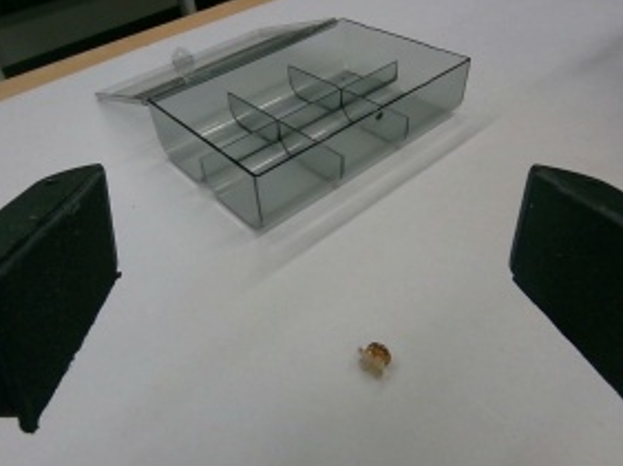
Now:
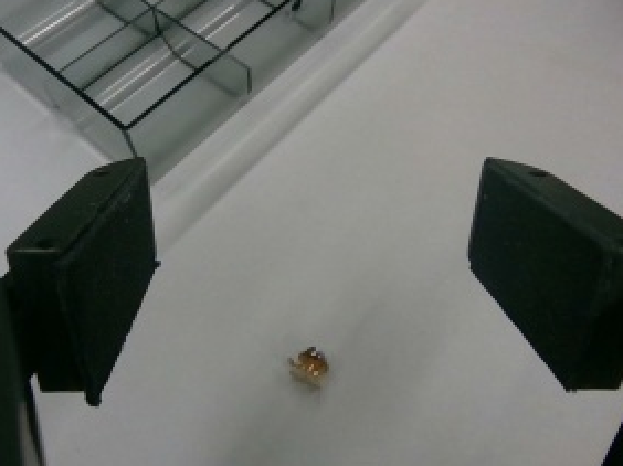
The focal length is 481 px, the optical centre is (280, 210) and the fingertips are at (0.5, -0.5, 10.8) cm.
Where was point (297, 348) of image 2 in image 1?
[365, 342]
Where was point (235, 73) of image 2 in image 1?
[331, 163]
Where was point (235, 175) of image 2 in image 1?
[325, 232]
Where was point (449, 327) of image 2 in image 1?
[497, 344]
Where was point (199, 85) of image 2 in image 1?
[303, 172]
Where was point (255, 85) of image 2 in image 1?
[346, 174]
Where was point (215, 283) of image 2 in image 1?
[303, 299]
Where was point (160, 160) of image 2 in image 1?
[273, 215]
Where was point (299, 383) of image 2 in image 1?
[364, 372]
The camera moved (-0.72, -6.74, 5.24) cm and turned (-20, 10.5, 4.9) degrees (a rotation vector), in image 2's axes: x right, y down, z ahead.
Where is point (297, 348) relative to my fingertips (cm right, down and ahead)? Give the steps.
In image 1: (365, 342)
Lens distortion: small
Without the rotation = (365, 342) rotated by (20, -10.5, -4.9) degrees = (277, 166)
Parallax in y = 166 - 348 = -182 px
Pixels from centre = 166 - 210 = -44 px
Depth = (focal length * move down - pixels from centre * move ahead) / parallax = (481 * (-6.74) - (-44) * 5.24) / (-182) = (-3241.94 - (-230.56)) / (-182) = -3011.38 / (-182) = 16.5 cm
Right of the camera = (x - centre x) * depth / focal length = (297 - 280) * 16.5 / 481 = 0.6 cm
Down from the camera = (y - centre y) * depth / focal length = (348 - 210) * 16.5 / 481 = 4.7 cm
Offset = (right, down, depth) - fingertips = (0.6, 4.7, 16.5) - (0.5, -0.5, 10.8) = (0.1, 5.2, 5.7) cm
Would the fingertips close on that exact spot? no
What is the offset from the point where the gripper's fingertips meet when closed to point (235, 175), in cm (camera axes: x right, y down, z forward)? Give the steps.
In image 1: (325, 232)
Lens distortion: small
Without the rotation = (325, 232) rotated by (20, -10.5, -4.9) degrees = (230, 59)
Parallax in y = 59 - 175 = -116 px
Pixels from centre = 59 - 210 = -151 px
Depth = (focal length * move down - pixels from centre * move ahead) / parallax = (481 * (-6.74) - (-151) * 5.24) / (-116) = (-3241.94 - (-791.24)) / (-116) = -2450.7 / (-116) = 21.1 cm
Right of the camera = (x - centre x) * depth / focal length = (235 - 280) * 21.1 / 481 = -2.0 cm
Down from the camera = (y - centre y) * depth / focal length = (175 - 210) * 21.1 / 481 = -1.5 cm
Offset = (right, down, depth) - fingertips = (-2.0, -1.5, 21.1) - (0.5, -0.5, 10.8) = (-2.5, -1.0, 10.3) cm
Would the fingertips close on that exact spot? no
